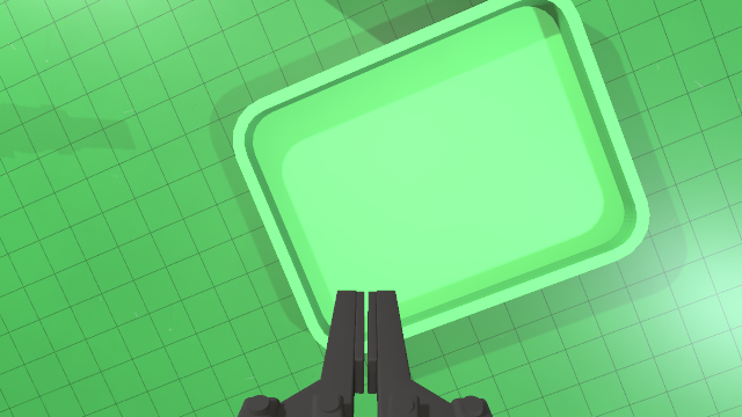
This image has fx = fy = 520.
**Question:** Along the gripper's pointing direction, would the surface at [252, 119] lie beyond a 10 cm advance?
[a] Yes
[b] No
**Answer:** [a]

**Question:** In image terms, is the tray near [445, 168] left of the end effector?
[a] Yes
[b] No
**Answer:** [b]

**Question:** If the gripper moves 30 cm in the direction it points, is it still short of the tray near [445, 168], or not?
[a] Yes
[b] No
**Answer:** [b]

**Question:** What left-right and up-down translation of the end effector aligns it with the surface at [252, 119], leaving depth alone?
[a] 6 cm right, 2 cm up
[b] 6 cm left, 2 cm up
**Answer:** [b]

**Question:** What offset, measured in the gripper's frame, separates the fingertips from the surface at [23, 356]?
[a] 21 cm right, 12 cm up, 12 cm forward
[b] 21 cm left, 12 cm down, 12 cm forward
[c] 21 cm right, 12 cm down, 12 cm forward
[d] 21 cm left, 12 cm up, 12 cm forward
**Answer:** [b]

